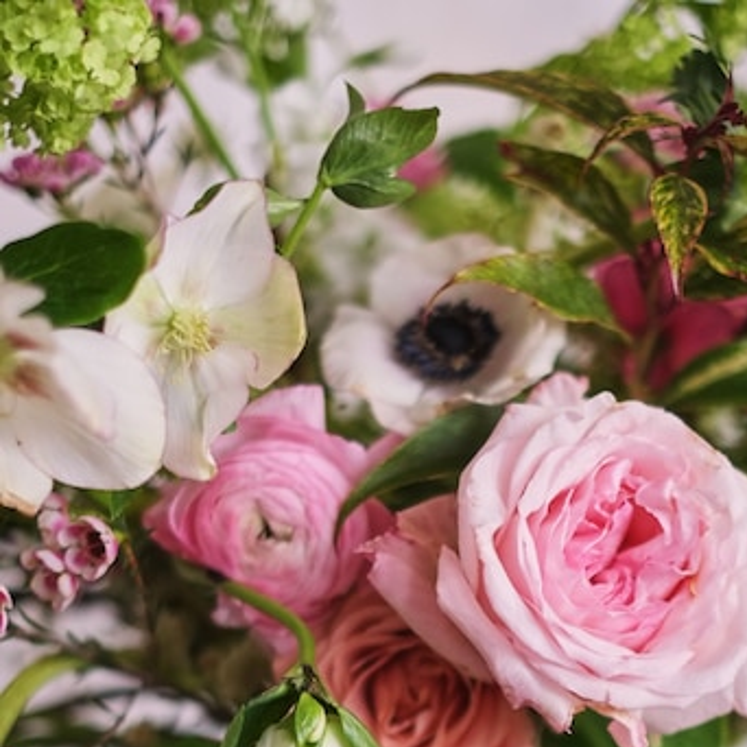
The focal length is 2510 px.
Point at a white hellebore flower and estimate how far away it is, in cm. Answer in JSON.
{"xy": [212, 319], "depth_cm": 66.7}
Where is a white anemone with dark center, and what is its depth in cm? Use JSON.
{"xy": [437, 337], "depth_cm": 75.0}
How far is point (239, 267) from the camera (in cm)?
66.7
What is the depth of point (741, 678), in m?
0.685
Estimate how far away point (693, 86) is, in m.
0.695
